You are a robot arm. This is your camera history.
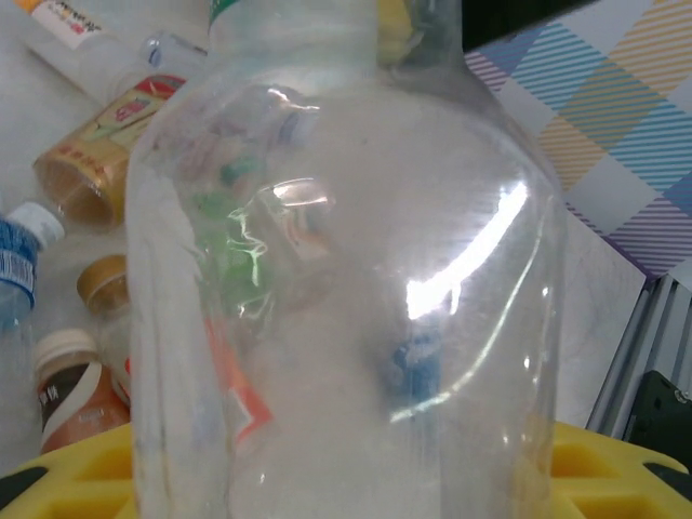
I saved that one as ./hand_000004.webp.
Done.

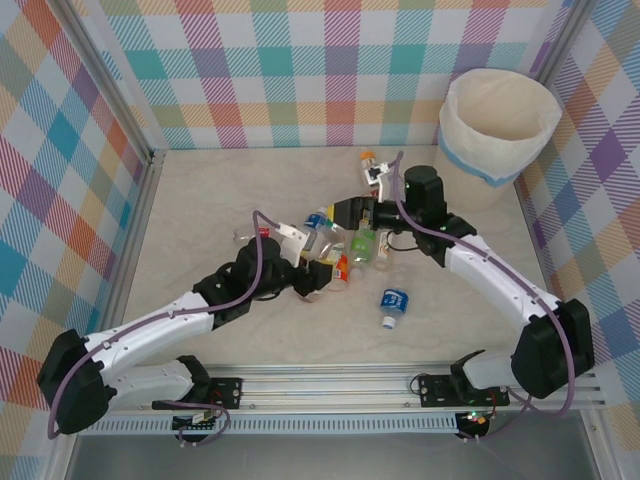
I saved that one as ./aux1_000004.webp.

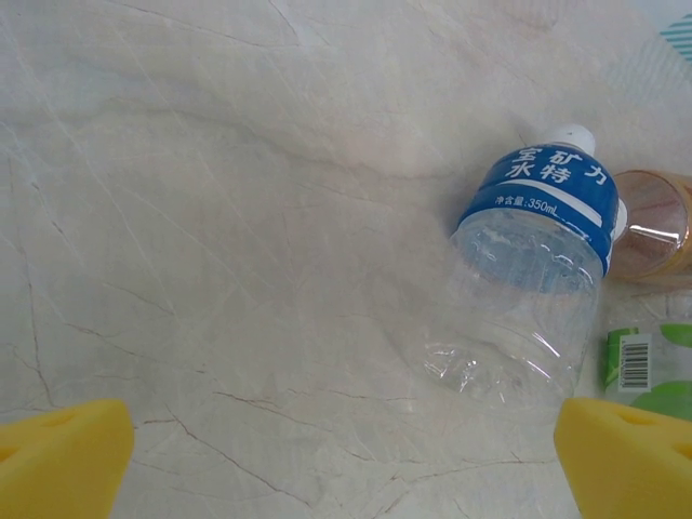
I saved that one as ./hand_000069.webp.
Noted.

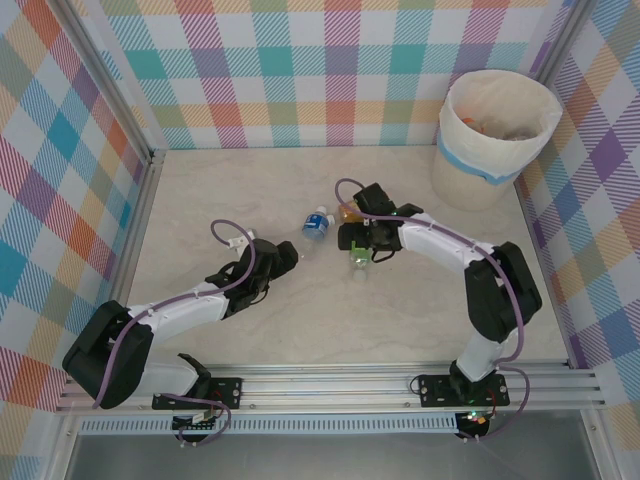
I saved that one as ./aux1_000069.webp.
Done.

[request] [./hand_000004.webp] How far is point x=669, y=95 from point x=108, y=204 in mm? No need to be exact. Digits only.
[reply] 623
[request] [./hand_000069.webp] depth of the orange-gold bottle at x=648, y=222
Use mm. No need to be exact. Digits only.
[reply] 230
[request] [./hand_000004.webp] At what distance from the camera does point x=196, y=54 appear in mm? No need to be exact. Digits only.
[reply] 420
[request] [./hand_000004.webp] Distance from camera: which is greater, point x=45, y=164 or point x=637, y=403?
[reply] point x=637, y=403
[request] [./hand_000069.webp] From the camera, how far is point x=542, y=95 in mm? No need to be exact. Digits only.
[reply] 301
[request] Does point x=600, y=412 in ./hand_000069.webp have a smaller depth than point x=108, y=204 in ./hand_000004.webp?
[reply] yes
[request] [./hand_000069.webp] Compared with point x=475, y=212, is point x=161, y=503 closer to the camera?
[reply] yes
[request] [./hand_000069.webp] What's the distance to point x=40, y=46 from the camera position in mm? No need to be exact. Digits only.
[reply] 151
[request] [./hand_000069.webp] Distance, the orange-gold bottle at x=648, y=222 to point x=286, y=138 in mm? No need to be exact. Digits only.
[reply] 200
